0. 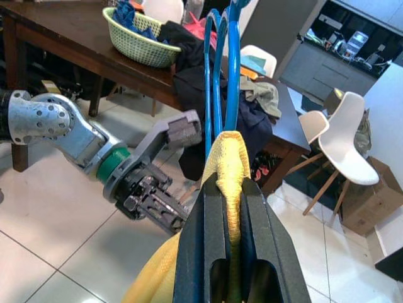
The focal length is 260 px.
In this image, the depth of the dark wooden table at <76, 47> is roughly 70.6cm.
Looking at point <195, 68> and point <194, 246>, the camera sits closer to point <194, 246>.
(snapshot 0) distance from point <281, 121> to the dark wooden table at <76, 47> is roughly 66.6cm
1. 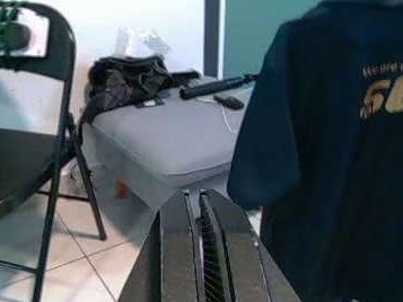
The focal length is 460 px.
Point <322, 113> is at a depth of 65.6cm.
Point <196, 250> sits 8.4cm from the camera.
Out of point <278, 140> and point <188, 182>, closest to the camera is point <278, 140>.
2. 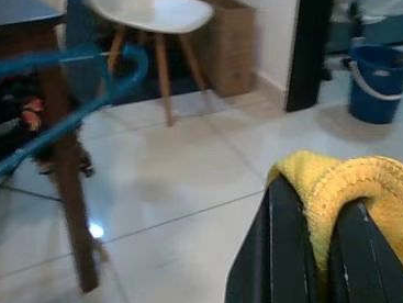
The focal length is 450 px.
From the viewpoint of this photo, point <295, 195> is 8.7cm away.
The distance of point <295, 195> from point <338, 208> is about 0.9cm.
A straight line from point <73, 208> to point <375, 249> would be 90.0cm long.
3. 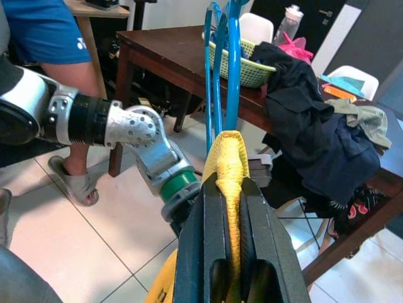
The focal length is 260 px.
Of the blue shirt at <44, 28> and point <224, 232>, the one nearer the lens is point <224, 232>.
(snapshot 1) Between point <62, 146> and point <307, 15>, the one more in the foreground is point <307, 15>.
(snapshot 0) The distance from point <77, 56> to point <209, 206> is 78.3cm.
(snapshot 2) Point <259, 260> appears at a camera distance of 7.4cm.
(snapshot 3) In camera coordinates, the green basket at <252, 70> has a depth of 67.2cm.
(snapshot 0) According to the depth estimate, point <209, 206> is 7.7cm from the camera.
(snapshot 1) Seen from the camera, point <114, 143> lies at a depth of 121.1cm.
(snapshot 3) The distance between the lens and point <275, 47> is 76.7cm.
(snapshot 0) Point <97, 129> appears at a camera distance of 30.4cm.
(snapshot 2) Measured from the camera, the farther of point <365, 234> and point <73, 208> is point <73, 208>.
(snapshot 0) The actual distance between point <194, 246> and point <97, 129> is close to 27.0cm.
